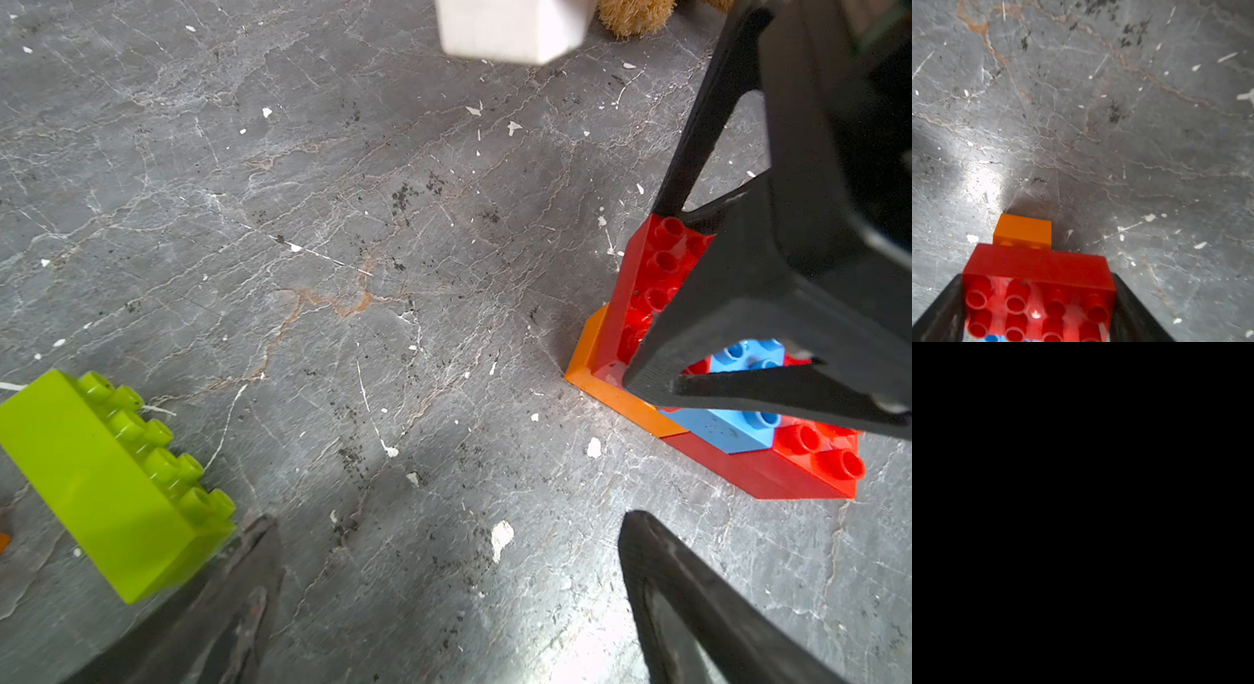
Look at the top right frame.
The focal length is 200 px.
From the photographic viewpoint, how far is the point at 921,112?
92 mm

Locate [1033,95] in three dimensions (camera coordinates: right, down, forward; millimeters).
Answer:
(-26, -36, 99)

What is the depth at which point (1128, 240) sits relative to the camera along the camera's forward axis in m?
0.14

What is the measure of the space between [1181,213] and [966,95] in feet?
0.45

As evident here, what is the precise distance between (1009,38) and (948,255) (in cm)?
13.2

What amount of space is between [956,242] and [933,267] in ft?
0.10

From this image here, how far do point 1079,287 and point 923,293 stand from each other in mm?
136

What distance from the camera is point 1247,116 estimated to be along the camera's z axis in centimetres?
11.7

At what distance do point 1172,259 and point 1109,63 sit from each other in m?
0.12

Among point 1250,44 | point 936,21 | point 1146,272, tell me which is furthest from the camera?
point 1146,272

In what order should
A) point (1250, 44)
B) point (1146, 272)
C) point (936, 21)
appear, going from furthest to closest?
1. point (1146, 272)
2. point (1250, 44)
3. point (936, 21)

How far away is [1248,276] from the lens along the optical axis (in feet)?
0.50

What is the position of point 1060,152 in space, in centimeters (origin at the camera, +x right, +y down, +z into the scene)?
(-1.3, -1.0, 11.0)

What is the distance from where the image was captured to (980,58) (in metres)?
0.09

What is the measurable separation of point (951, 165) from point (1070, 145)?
0.07 meters

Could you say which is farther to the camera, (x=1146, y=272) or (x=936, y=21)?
(x=1146, y=272)

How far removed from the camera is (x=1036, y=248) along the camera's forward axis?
0.10 m

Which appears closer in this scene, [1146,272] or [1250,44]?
[1250,44]

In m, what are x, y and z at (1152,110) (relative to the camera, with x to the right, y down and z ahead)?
(0.033, -0.028, 0.110)

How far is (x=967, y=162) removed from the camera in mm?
105

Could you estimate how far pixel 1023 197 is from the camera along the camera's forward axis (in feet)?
0.38

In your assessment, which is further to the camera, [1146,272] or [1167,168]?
[1146,272]

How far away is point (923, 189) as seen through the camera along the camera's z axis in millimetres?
106
